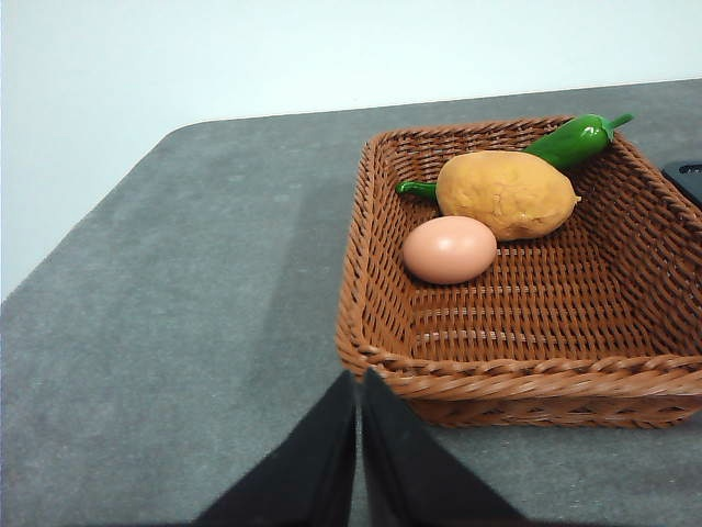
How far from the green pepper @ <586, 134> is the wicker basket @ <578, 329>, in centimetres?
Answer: 15.9 cm
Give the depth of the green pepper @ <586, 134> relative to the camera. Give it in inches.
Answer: 14.3 in
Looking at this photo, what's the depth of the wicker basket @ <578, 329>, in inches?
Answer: 11.1 in
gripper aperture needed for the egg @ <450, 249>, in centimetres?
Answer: 5.9 cm
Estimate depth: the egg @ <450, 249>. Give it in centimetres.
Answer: 30.3 cm
